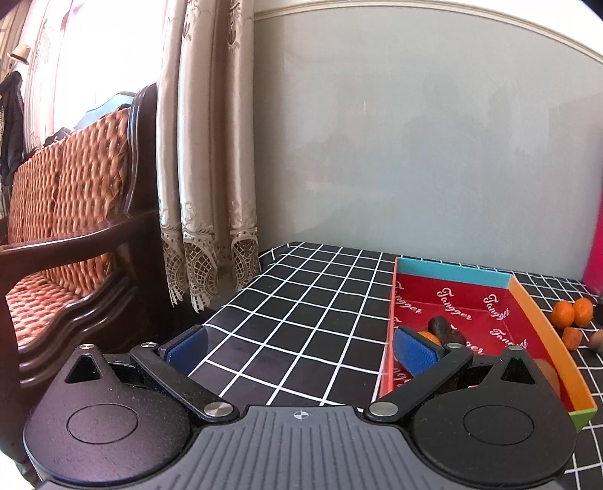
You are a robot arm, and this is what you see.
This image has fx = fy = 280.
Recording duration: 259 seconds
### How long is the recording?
The recording is 259 seconds long.

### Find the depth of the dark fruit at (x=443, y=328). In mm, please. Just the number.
237

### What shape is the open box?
Rectangular

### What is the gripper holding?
The gripper isn't holding anything.

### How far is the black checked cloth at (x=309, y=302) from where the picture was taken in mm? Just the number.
354

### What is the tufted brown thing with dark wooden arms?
It is a sofa.

